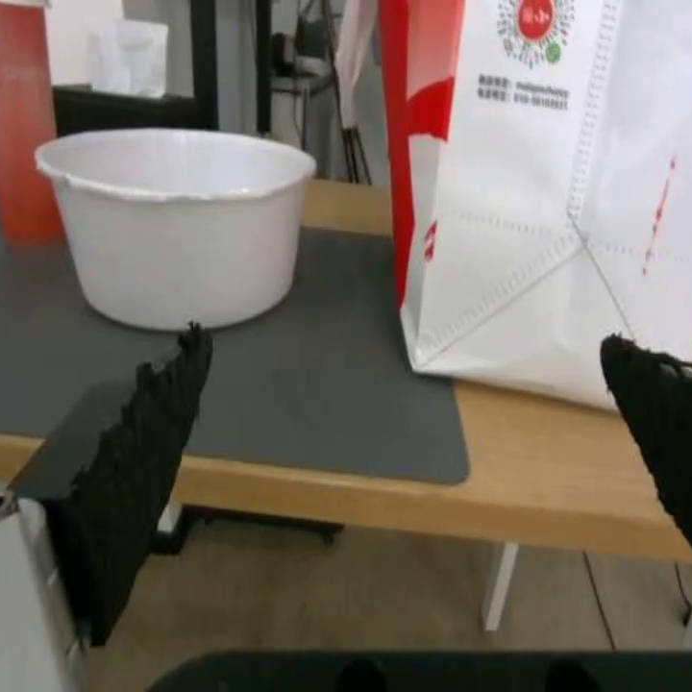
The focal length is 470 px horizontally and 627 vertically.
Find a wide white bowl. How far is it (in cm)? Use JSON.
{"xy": [178, 221], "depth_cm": 33.4}
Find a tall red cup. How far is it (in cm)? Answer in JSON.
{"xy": [1, 116], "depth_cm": 44.3}
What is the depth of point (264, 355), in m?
0.378
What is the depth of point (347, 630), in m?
1.152
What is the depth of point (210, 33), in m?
0.929
